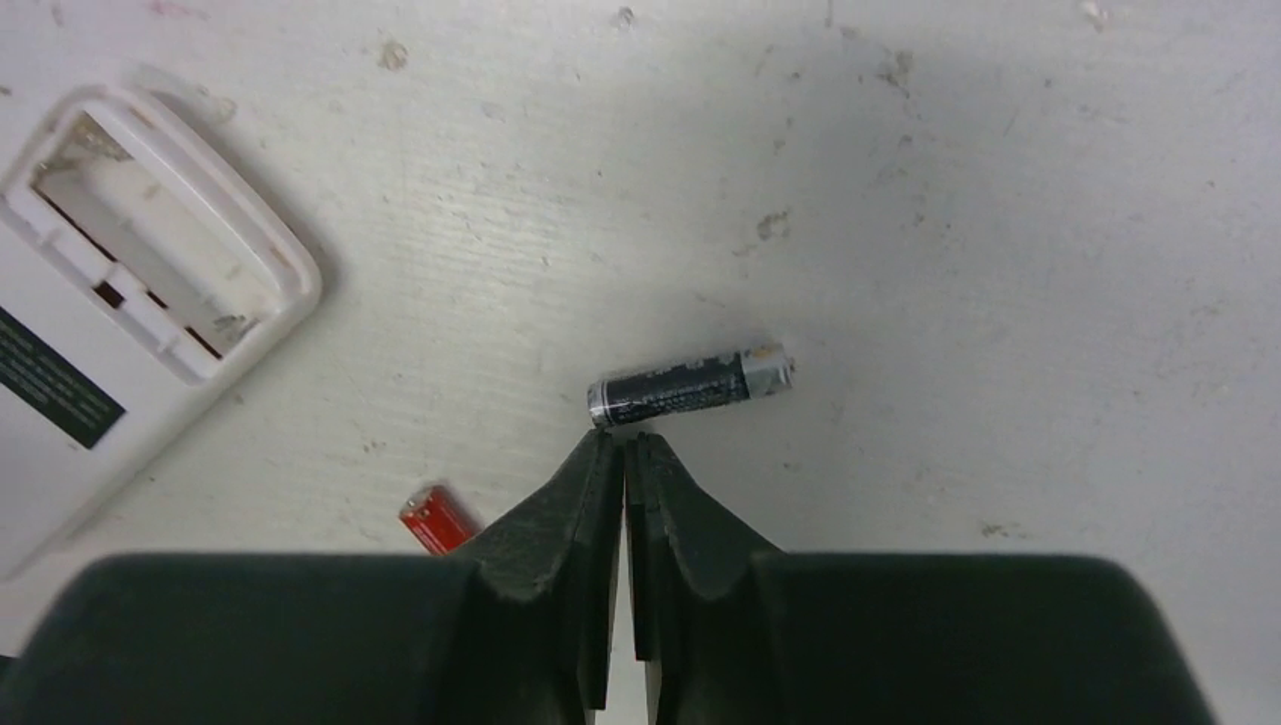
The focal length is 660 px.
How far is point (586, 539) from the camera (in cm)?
8.8
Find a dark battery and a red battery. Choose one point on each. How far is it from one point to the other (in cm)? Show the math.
Dark battery: pixel (692, 388), depth ≈ 13.5 cm
Red battery: pixel (437, 523), depth ≈ 15.6 cm
Difference across the image ≈ 6.8 cm
Depth difference = 15.6 - 13.5 = 2.1 cm
Total distance = √(difference across the image² + depth difference²) = √(6.8² + 2.1²) = 7.1 cm
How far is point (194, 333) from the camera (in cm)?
13.4
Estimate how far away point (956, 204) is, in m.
0.123
